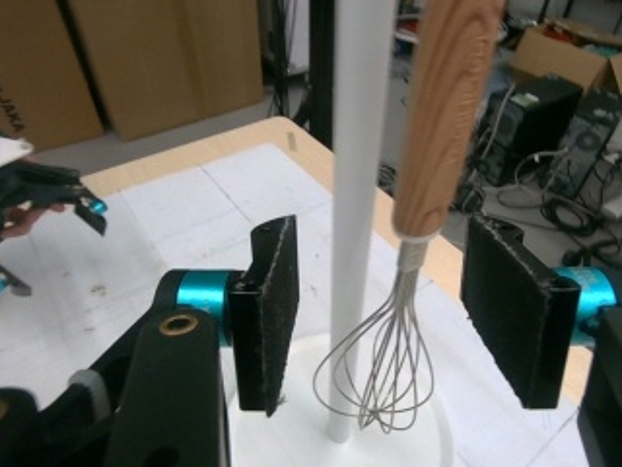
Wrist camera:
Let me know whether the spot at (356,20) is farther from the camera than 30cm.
No

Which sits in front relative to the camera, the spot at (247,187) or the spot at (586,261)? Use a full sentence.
Depth-wise, of the spot at (247,187) and the spot at (586,261), the nearer is the spot at (247,187).

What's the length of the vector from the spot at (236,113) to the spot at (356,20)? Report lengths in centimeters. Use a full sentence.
The real-world distance between the spot at (236,113) and the spot at (356,20) is approximately 211cm.

